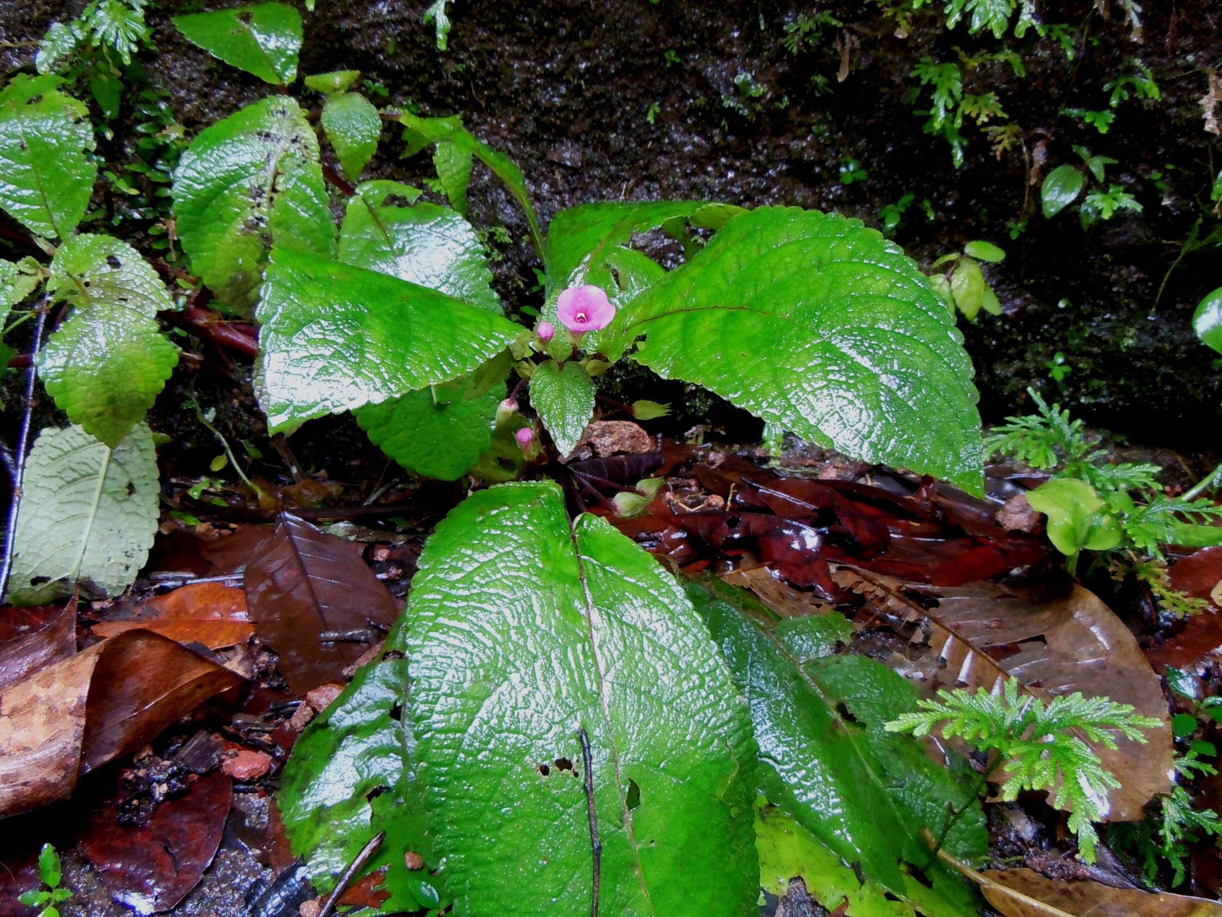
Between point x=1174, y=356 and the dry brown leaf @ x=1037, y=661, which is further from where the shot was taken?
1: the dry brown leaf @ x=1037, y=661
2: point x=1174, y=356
2: point x=1174, y=356

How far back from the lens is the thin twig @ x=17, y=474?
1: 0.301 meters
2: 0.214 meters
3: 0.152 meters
1: 0.301 meters

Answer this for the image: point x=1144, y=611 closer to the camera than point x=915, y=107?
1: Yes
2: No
1: Yes

